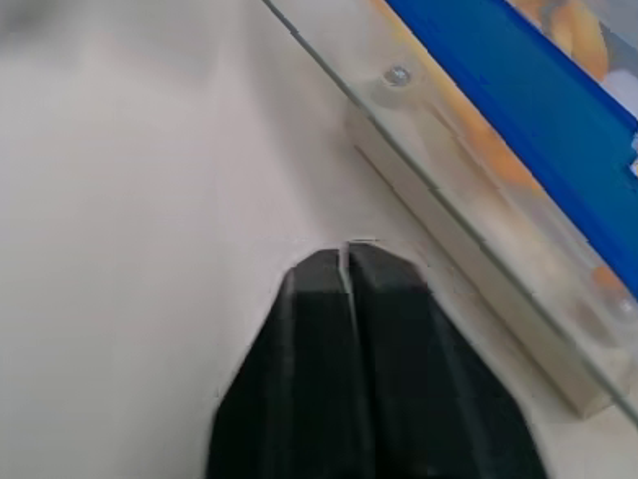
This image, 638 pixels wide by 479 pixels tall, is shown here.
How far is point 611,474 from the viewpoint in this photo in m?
0.153

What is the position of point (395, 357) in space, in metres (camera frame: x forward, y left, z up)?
(0.068, -0.008, -0.012)

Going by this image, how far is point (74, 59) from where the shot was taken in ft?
0.802

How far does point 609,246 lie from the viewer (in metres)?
0.136

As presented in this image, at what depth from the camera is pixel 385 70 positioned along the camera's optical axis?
0.245 meters

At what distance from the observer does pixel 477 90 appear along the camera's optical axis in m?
0.161

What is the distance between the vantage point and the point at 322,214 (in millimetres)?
206

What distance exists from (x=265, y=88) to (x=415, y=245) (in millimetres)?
90

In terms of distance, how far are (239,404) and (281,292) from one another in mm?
17

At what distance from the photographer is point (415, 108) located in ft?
0.762

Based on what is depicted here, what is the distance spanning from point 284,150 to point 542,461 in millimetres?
172

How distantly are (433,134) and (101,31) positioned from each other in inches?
5.59

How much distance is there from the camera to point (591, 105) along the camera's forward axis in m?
0.138

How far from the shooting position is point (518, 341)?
17.8 centimetres

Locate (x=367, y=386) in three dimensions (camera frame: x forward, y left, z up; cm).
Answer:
(6.7, -0.5, -1.5)

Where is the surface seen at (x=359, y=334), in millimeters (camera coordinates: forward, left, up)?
(73, -5, -11)

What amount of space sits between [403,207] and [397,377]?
147 mm
